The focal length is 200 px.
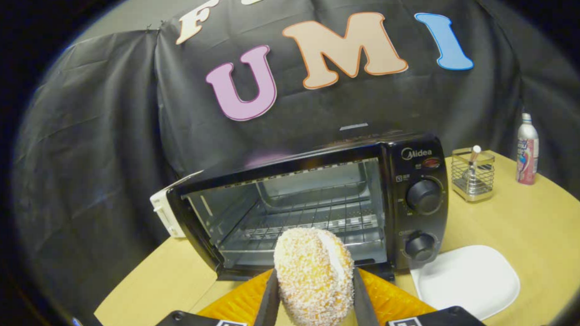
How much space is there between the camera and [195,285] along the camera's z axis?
0.937 ft

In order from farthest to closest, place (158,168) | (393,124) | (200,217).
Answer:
(158,168), (393,124), (200,217)

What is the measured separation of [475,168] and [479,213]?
0.106 meters

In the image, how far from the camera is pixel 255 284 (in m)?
0.107

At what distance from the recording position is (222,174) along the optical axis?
21.8cm

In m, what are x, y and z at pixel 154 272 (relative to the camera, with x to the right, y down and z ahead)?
(-0.351, 0.283, 0.350)

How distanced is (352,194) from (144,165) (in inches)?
33.65

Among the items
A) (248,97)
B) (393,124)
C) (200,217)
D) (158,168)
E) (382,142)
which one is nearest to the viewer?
(382,142)

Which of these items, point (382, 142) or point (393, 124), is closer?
point (382, 142)

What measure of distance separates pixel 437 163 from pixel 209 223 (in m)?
0.305

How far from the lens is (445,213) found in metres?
0.166

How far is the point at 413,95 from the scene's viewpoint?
55.0 cm

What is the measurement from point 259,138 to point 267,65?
31.1 centimetres

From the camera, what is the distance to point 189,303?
23.4 centimetres

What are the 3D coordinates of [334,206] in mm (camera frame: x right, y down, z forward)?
(87, 96, 384)

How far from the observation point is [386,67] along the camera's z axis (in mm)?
544

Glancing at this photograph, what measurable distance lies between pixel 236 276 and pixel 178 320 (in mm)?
246

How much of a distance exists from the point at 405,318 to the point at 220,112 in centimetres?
83.5

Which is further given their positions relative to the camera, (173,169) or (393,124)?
(173,169)

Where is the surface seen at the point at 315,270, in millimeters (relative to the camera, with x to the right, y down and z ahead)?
(14, 73, 106)

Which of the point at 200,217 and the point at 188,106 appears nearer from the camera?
the point at 200,217

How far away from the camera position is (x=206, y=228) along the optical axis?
27.0 cm

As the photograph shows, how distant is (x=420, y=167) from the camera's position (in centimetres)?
16.0
